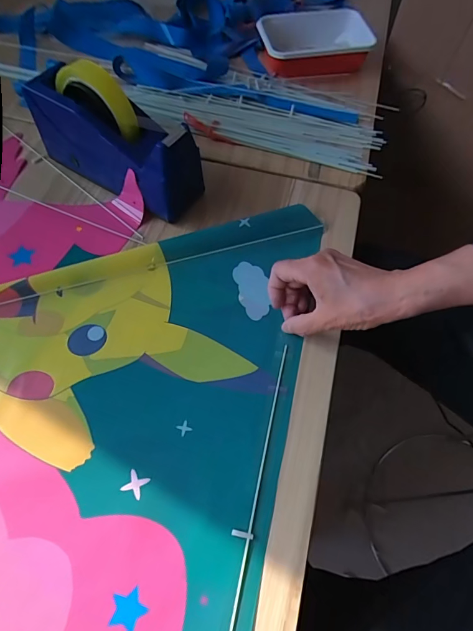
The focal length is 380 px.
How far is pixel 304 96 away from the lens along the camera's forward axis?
0.575m

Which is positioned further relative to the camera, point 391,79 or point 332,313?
point 391,79

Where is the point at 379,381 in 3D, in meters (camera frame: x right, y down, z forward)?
(0.315, 0.145, 0.848)

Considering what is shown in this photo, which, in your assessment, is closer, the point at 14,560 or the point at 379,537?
the point at 14,560

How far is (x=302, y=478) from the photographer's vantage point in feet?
1.078

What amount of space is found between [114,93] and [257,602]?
482 mm

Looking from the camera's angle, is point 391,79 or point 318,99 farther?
point 391,79

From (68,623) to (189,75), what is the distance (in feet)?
2.195

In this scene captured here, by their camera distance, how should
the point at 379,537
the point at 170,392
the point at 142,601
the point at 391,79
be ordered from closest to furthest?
the point at 142,601, the point at 170,392, the point at 391,79, the point at 379,537

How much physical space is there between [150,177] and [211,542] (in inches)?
13.94

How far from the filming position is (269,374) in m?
0.371

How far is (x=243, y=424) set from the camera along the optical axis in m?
0.349

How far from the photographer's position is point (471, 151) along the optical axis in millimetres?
638

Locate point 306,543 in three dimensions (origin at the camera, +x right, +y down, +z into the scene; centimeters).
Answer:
(5.5, 18.0, 30.3)

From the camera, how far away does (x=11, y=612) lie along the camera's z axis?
27.8cm

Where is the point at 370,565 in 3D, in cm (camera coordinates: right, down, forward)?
(25.6, 47.7, 73.4)

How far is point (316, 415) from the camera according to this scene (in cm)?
35.5

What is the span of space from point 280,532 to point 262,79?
0.606 meters

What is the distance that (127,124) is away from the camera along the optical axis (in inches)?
16.29

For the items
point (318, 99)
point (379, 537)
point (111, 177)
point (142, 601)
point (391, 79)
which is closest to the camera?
point (142, 601)

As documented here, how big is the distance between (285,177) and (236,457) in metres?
0.356

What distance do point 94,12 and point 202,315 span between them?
0.639m

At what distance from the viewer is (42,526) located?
12.02 inches
